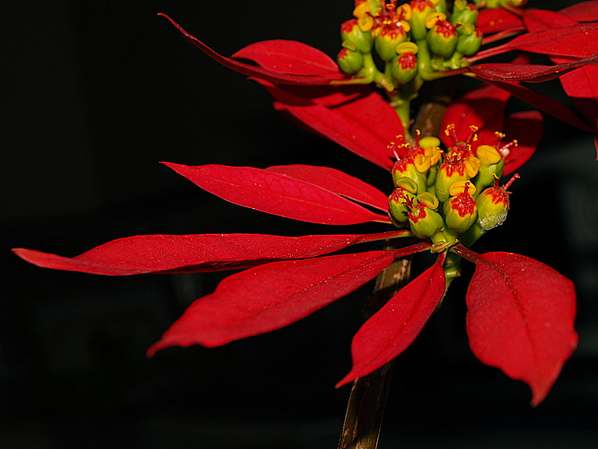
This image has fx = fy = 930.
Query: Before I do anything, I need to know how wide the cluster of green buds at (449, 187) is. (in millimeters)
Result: About 25 millimeters, judging by the image.
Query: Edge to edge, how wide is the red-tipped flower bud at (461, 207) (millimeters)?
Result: Looks like 7 millimeters.
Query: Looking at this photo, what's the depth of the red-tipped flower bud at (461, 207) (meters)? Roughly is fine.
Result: 0.19 meters, roughly.
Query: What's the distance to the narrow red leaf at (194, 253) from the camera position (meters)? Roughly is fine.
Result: Looks like 0.17 meters.
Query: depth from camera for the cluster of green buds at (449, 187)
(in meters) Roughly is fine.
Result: Approximately 0.20 meters.
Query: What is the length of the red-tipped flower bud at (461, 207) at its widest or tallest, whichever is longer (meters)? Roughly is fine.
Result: around 0.01 meters
